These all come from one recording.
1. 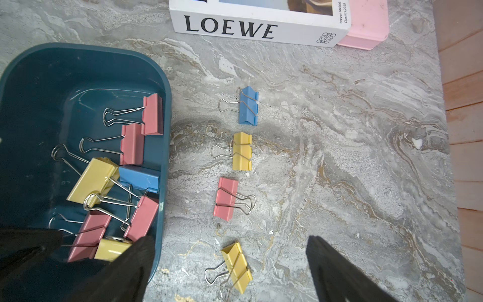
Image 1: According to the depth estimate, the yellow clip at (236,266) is 223 mm from the camera.
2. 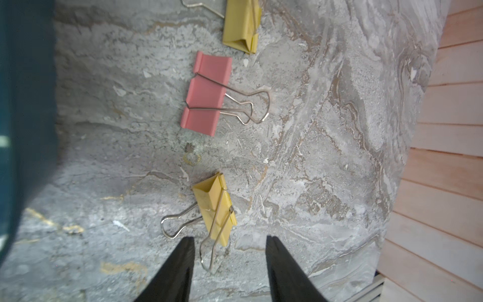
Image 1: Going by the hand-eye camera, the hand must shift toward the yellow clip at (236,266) down.
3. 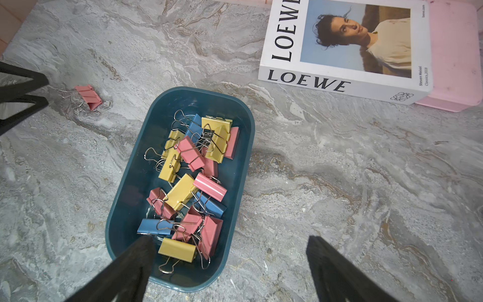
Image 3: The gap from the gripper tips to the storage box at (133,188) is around 215 mm.
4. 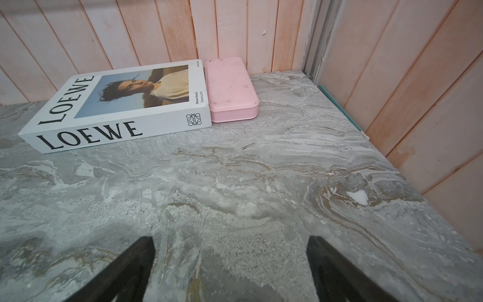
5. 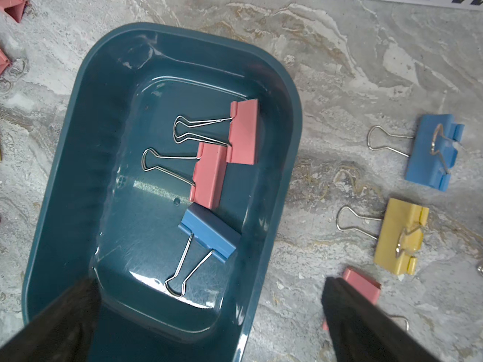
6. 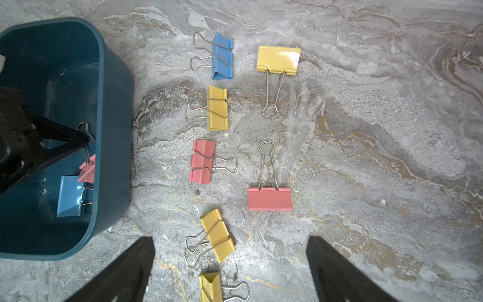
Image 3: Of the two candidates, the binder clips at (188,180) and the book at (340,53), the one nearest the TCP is the binder clips.
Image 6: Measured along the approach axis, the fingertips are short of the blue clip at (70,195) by 114 mm.
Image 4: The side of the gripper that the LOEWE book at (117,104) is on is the left.
